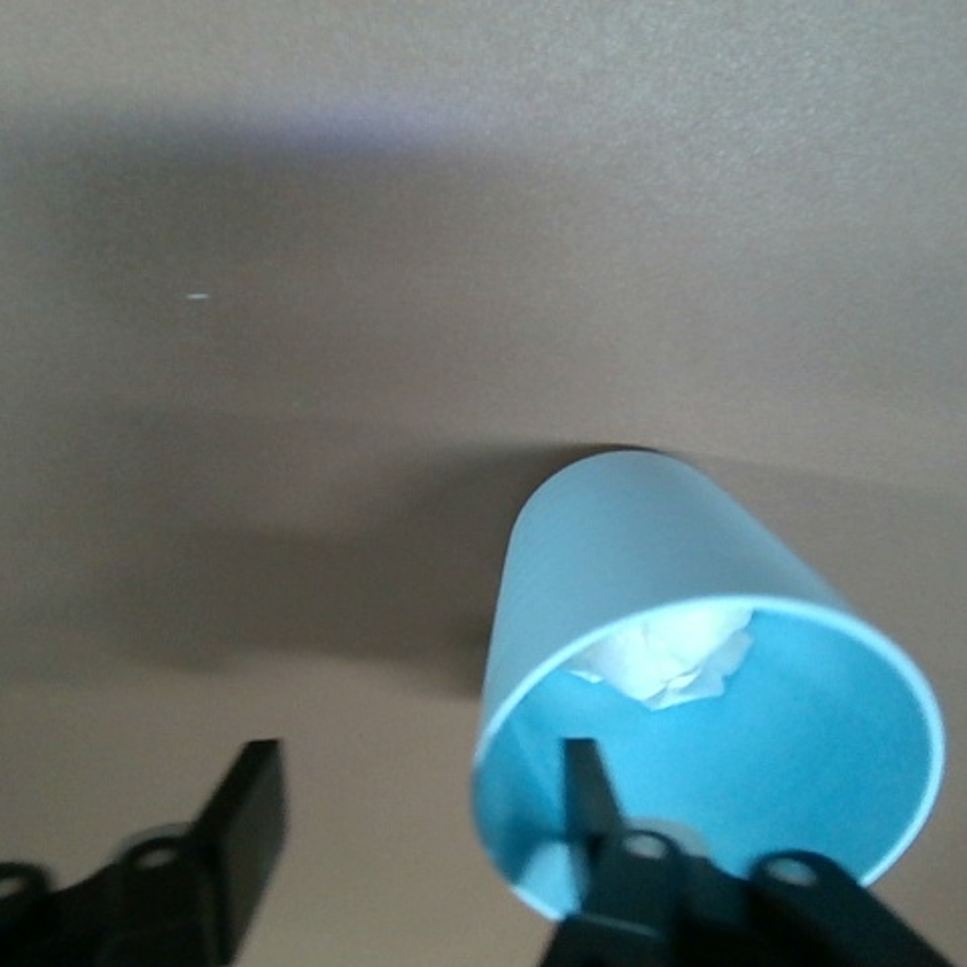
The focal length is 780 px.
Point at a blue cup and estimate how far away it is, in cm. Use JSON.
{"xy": [816, 754], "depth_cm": 14.3}
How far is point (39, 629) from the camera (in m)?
0.197
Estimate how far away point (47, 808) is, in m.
0.222
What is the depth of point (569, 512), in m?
0.154
